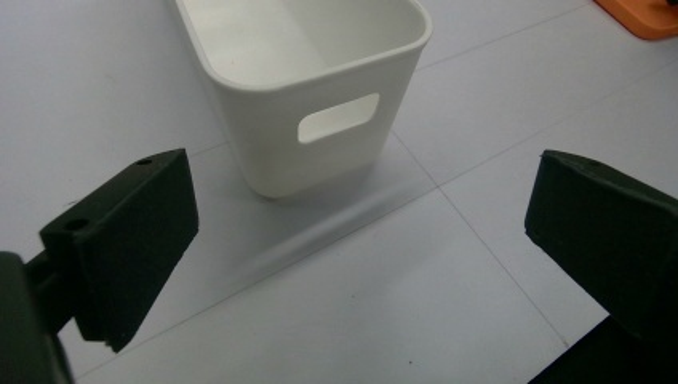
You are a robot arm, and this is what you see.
- camera depth of the point at (386, 29): 17.6 centimetres
- the point at (542, 79) depth value: 27.6 centimetres
- depth to the point at (18, 207): 19.3 centimetres
- larger camera distance the point at (478, 124) or the point at (267, 245): the point at (478, 124)
